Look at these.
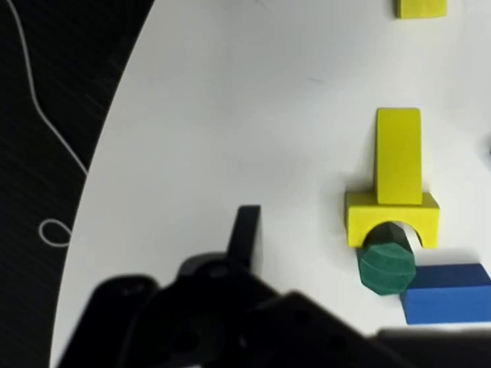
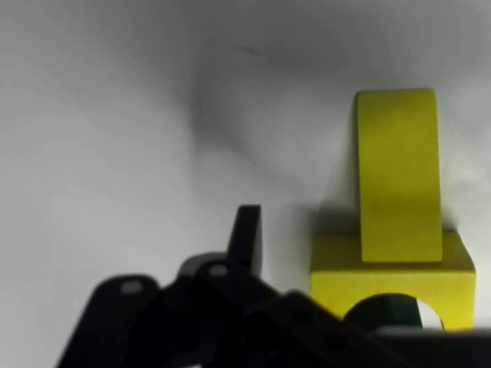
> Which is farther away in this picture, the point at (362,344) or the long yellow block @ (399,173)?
long yellow block @ (399,173)
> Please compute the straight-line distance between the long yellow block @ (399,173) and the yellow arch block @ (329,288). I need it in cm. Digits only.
5.1
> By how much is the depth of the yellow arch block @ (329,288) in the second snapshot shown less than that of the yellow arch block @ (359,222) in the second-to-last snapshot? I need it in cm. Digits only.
14.4
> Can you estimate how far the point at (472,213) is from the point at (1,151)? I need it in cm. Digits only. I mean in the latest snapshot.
19.8
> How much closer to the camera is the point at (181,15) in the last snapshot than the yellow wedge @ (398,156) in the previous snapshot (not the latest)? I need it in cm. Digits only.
14.2
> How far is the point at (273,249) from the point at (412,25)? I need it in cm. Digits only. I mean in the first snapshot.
18.7
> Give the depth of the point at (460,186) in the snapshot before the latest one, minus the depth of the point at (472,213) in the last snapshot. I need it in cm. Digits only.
14.0
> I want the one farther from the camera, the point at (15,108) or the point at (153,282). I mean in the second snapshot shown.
point at (15,108)
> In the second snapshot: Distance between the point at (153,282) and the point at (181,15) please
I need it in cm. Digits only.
10.9
